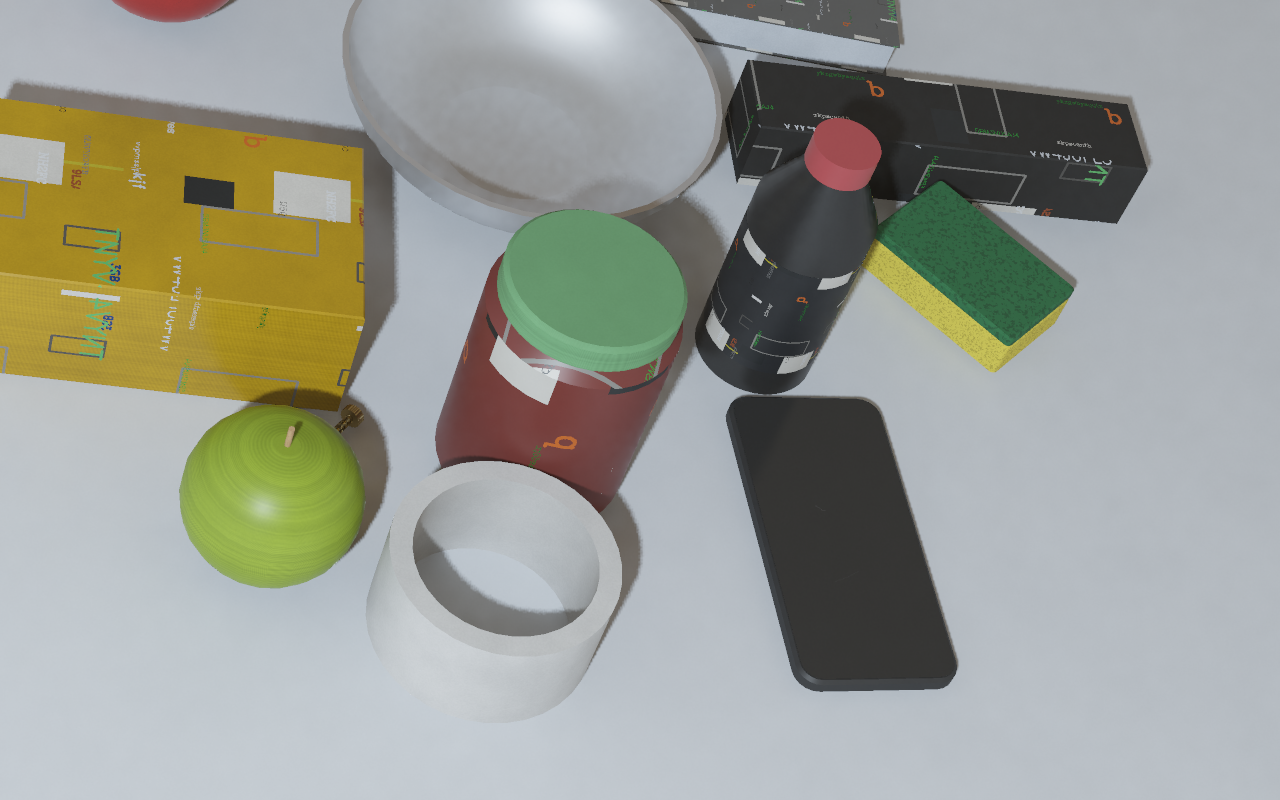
camera-to-bottle near x=792, y=262 distance - 119.9cm.
the bolt near x=350, y=418 z-depth - 118.3cm.
the jar near x=567, y=352 distance from lens - 109.4cm.
point x=1049, y=49 distance from viewpoint - 147.3cm.
depth at point x=379, y=603 - 110.8cm.
